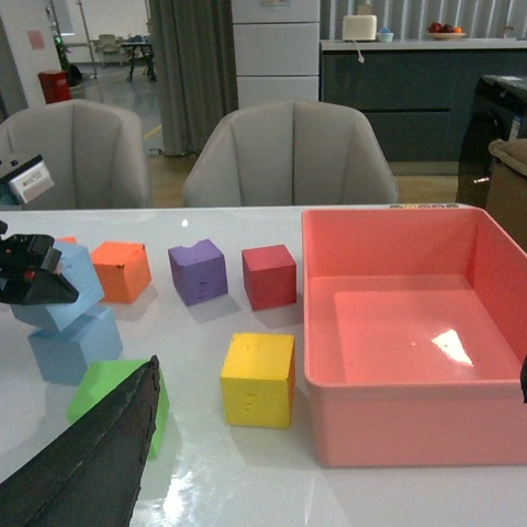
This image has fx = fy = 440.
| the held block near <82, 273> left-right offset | 0.206 m to the left |
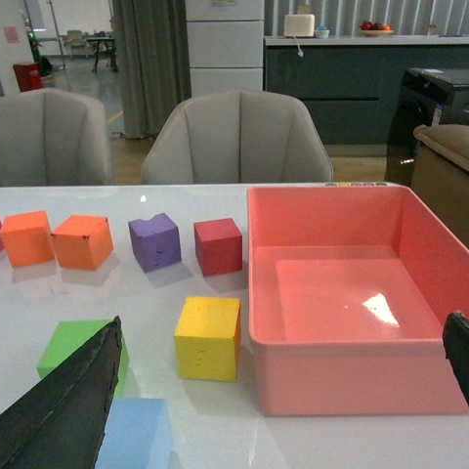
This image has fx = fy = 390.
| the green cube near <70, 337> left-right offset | 0.168 m to the left |
